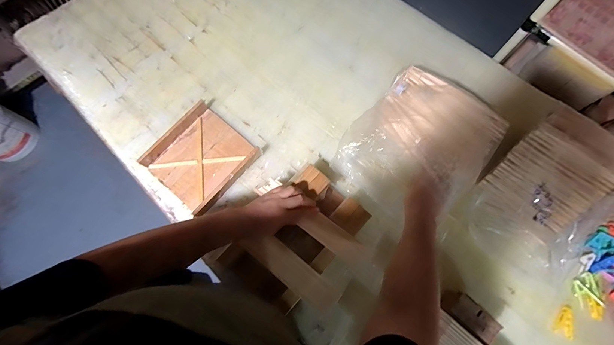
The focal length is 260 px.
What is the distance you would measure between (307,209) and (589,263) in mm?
594

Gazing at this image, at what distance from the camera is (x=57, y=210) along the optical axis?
1.824 m

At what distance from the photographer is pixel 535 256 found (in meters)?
0.556

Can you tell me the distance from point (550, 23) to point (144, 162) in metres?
1.081

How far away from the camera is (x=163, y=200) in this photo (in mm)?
605

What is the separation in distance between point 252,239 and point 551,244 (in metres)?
0.603

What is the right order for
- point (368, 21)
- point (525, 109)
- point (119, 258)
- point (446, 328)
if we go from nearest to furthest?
point (119, 258) < point (446, 328) < point (525, 109) < point (368, 21)

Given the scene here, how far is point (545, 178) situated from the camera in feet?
1.695

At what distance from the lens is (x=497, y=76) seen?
642 millimetres

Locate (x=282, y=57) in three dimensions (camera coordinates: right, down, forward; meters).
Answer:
(-0.067, -0.312, 0.716)

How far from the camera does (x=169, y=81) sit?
0.705m

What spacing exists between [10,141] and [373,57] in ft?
6.445

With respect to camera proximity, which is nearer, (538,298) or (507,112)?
(538,298)

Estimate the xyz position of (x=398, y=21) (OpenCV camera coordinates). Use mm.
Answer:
(258, -428, 750)

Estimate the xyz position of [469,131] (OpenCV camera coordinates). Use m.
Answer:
(0.346, -0.087, 0.564)

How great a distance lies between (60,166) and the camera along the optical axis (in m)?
1.709

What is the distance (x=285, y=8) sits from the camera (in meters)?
0.775

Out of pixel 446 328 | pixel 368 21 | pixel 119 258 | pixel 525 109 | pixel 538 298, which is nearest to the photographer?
pixel 119 258

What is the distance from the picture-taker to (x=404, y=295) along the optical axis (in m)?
0.357

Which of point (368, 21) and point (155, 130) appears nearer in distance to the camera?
point (155, 130)

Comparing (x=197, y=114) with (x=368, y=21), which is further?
(x=368, y=21)

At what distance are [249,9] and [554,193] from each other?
0.868 m

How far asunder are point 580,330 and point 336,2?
95.9 centimetres
